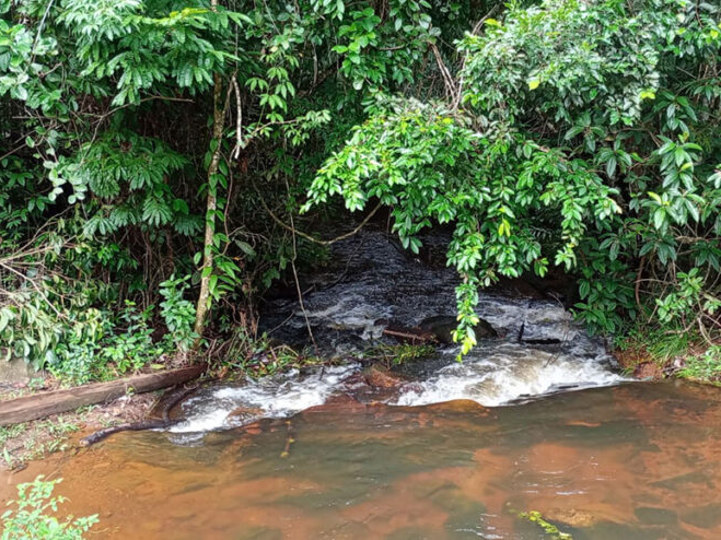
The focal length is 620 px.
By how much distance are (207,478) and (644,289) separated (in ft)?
12.8

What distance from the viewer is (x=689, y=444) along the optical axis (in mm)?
3629

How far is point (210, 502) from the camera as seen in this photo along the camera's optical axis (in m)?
3.41

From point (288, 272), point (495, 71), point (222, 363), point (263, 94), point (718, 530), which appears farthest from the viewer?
point (288, 272)

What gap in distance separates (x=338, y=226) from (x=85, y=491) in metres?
5.96

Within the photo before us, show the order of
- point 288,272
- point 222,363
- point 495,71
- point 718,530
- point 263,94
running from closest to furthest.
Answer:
point 718,530
point 495,71
point 263,94
point 222,363
point 288,272

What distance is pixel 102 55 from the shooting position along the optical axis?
3.70 meters

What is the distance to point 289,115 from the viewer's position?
4.68 m

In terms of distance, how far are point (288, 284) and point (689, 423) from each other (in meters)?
4.50

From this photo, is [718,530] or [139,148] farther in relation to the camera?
[139,148]

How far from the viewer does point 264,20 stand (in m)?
4.18

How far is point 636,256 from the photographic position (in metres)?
5.14

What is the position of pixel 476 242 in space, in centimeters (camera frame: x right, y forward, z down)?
(75, 389, -18)

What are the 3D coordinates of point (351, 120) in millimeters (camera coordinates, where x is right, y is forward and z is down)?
(-55, 4755, -1145)

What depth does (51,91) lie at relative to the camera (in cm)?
389

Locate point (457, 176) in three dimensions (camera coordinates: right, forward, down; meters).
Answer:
(0.63, 3.90, -0.60)

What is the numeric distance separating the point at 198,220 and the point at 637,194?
3.24 metres

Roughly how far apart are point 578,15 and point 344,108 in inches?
78.3

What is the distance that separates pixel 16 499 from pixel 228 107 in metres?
2.74

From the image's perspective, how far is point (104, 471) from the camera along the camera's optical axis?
3768 mm

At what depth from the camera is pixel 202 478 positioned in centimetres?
366

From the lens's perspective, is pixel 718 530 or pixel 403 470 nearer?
pixel 718 530
